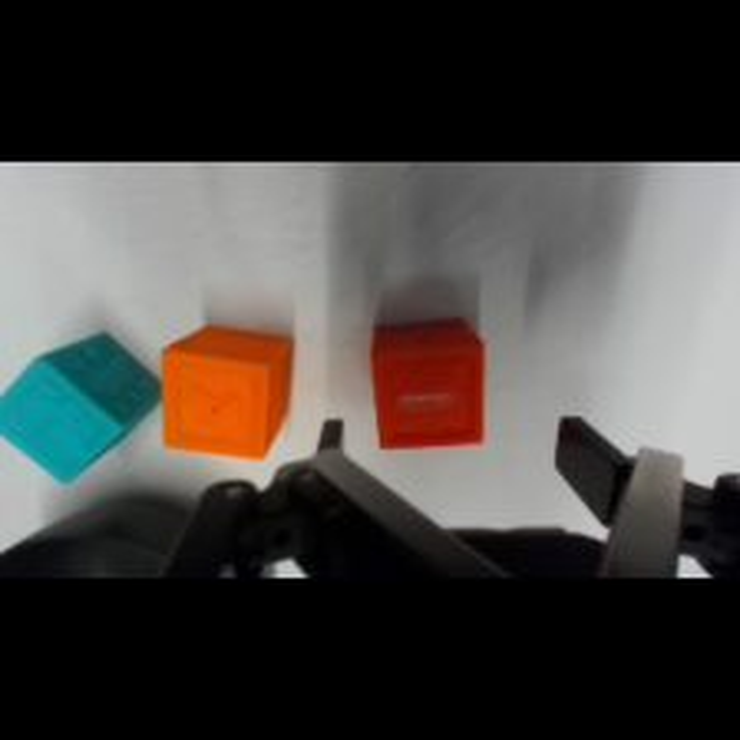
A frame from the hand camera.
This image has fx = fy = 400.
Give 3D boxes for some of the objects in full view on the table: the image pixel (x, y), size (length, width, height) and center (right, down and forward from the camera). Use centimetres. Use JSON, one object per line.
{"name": "orange cube", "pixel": [427, 378], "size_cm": [5.6, 5.3, 5.1], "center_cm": [3.0, 0.4, 21.9]}
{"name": "orange cube", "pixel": [226, 391], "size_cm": [6.0, 5.7, 4.9], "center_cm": [-7.6, 1.0, 22.8]}

